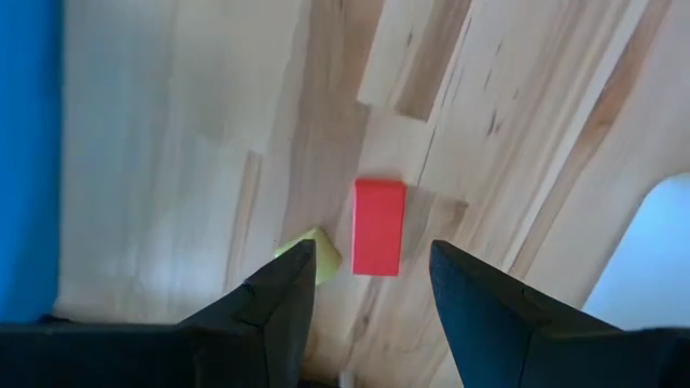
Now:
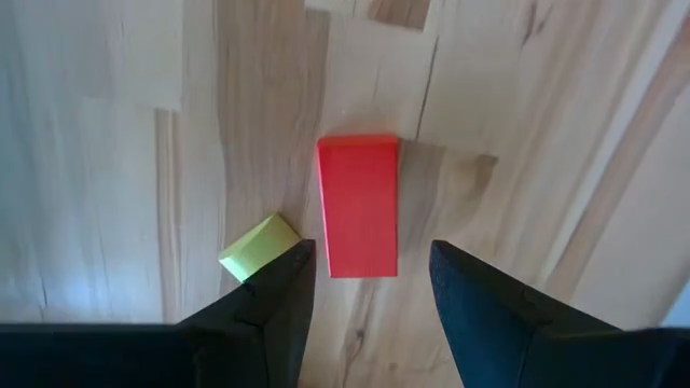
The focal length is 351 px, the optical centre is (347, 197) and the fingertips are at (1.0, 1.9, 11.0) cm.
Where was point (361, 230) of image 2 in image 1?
[377, 241]
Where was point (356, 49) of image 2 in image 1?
[385, 128]
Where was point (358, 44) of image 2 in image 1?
[386, 126]
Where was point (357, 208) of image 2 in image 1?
[376, 227]
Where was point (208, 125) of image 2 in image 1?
[282, 165]
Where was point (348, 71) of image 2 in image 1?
[378, 141]
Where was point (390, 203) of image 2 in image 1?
[398, 225]
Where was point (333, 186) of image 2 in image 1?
[363, 212]
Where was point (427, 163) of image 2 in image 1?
[423, 203]
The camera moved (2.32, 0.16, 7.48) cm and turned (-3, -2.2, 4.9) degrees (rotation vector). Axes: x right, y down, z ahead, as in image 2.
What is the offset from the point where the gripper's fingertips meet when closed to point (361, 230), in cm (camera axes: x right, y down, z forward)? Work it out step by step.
Same point in image 1: (377, 241)
Lens distortion: small
Corrected for the turn = (377, 241) rotated by (3, 2.2, -4.9) degrees = (393, 219)
Shift in x = 393 - 361 = 32 px
Pixels from centre = 393 - 347 = 46 px
Depth = (focal length * move right - pixels from centre * move ahead) / shift = (351 * 2.32 - 46 * 7.48) / 32 = (814.32 - 344.08) / 32 = 470.24 / 32 = 14.7 cm
Right of the camera = (x - centre x) * depth / focal length = (361 - 347) * 14.7 / 351 = 0.6 cm
Down from the camera = (y - centre y) * depth / focal length = (230 - 197) * 14.7 / 351 = 1.4 cm
Offset = (right, down, depth) - fingertips = (0.6, 1.4, 14.7) - (1.0, 1.9, 11.0) = (-0.4, -0.5, 3.7) cm
Would the fingertips close on that exact spot? no
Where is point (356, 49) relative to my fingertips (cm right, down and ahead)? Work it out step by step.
Same point in image 1: (385, 128)
Lens distortion: small
Corrected for the turn = (385, 128) rotated by (3, 2.2, -4.9) degrees = (392, 105)
Shift in y = 105 - 49 = 56 px
Pixels from centre = 105 - 197 = -92 px
Depth = (focal length * move down - pixels from centre * move ahead) / shift = (351 * 0.16 - (-92) * 7.48) / 56 = (56.16 - (-688.16)) / 56 = 744.32 / 56 = 13.3 cm
Right of the camera = (x - centre x) * depth / focal length = (356 - 347) * 13.3 / 351 = 0.3 cm
Down from the camera = (y - centre y) * depth / focal length = (49 - 197) * 13.3 / 351 = -5.6 cm
Offset = (right, down, depth) - fingertips = (0.3, -5.6, 13.3) - (1.0, 1.9, 11.0) = (-0.7, -7.5, 2.3) cm
Would the fingertips close on that exact spot? no
